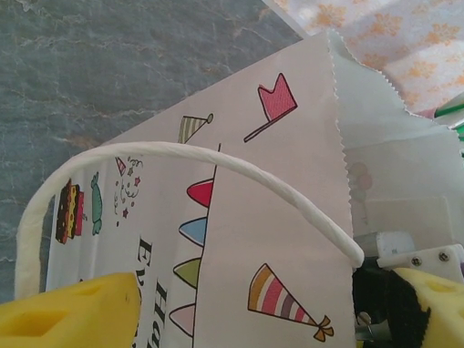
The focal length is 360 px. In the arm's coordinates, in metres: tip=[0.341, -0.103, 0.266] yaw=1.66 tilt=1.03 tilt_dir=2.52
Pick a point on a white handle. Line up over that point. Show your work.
White handle: pixel (192, 152)
Where the gripper would land: (13, 265)
Offset right in the picture ≈ 0.000 m
Offset up in the picture ≈ 0.043 m
Picture right, in the arm's axes = (cos(yaw), sin(yaw)) = (cos(1.66), sin(1.66)) = (-0.089, 0.996)
Picture up, in the arm's axes = (-sin(yaw), cos(yaw)) = (-0.996, -0.089)
Move = offset right · picture right + offset up · picture up = 0.000 · (-0.089, 0.996) + 0.043 · (-0.996, -0.089) = (-0.043, -0.004) m
New position = tip + move = (0.341, -0.103) + (-0.043, -0.004) = (0.298, -0.107) m
Length of the move = √((-0.043)² + (-0.004)²) = 0.043 m
Lined up before moving (within 0.02 m)? 0.043 ≥ 0.02, so no
